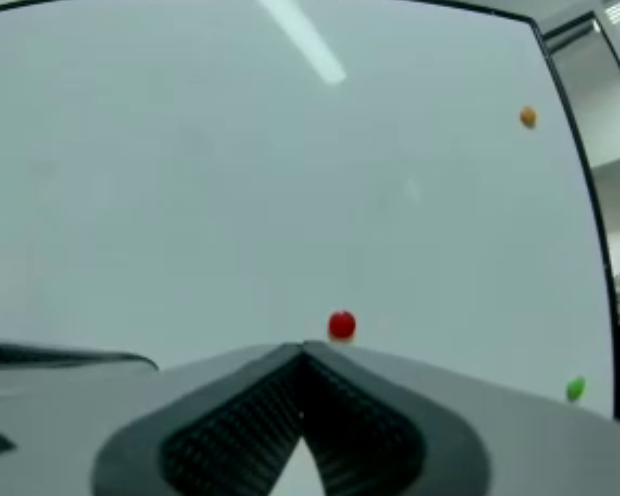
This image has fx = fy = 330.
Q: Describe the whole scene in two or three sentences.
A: A large, glossy white board with a dark edge fills most of the view, with a streak of light reflected near the top. Three small, rounded objects are on it: a red one near the centre, an orange one at the upper right and a green one at the lower right. A grey gripper with dark, ridged pads reaches in from the bottom.
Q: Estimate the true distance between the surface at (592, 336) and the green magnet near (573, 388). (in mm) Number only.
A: 77
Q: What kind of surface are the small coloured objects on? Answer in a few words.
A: A glossy white board
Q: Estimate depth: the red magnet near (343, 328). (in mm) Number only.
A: 357
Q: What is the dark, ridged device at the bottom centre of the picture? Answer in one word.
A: Gripper
